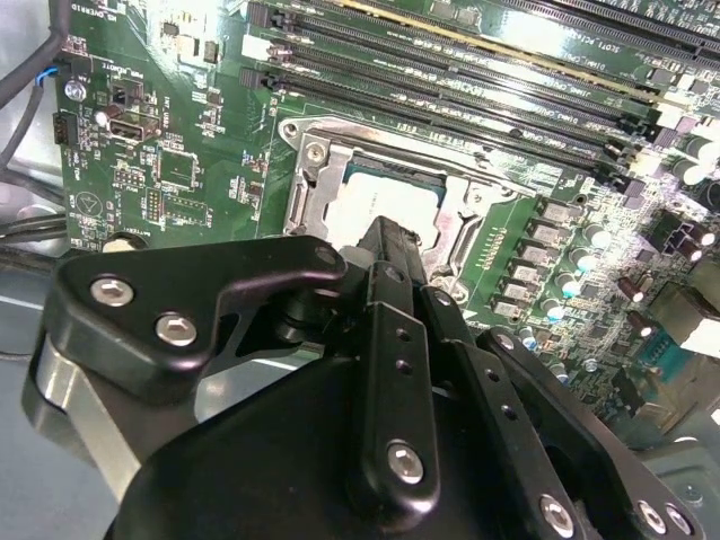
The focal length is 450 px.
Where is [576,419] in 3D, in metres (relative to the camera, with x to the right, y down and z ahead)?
(0.047, 0.033, 0.097)

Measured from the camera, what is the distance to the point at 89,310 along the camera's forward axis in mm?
65

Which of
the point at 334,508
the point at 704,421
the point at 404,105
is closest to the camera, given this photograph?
the point at 334,508

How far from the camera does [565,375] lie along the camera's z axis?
234mm

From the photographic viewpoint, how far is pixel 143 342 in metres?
0.065

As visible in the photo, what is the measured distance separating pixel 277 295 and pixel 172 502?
55mm

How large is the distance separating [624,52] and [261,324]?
0.537ft

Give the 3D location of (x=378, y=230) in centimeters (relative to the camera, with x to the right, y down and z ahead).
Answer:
(0.6, -1.3, 14.8)

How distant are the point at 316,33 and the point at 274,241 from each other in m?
0.099

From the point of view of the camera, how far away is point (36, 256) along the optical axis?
0.240 m

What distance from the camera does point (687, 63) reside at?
0.158 metres

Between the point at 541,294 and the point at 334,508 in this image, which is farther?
the point at 541,294

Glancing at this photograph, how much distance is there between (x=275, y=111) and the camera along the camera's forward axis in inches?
7.12

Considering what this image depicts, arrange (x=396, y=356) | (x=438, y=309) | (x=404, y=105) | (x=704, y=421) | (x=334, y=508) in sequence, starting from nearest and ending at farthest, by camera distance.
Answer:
1. (x=334, y=508)
2. (x=396, y=356)
3. (x=438, y=309)
4. (x=404, y=105)
5. (x=704, y=421)

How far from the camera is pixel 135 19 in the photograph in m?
0.166

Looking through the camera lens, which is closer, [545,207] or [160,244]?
[545,207]

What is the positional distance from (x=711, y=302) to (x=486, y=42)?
147mm

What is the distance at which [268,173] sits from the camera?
0.638ft

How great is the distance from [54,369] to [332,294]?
0.188ft

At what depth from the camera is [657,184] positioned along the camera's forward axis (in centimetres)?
18.8

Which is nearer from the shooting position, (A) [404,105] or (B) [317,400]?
(B) [317,400]

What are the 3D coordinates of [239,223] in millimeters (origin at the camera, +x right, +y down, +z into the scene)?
(-56, -22, 207)

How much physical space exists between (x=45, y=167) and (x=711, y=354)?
319 millimetres
